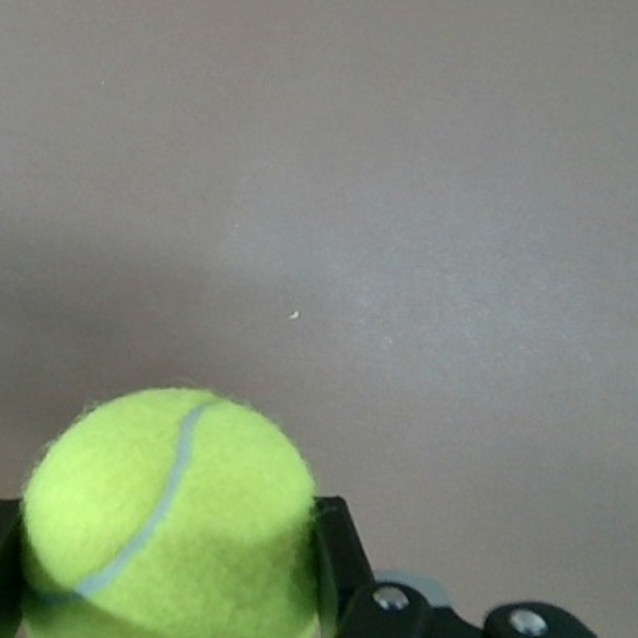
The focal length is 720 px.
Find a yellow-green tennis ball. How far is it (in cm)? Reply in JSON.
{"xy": [169, 599], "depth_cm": 12.2}
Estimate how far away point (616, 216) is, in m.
0.391
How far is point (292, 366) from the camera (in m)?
0.401
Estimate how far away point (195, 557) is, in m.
0.124
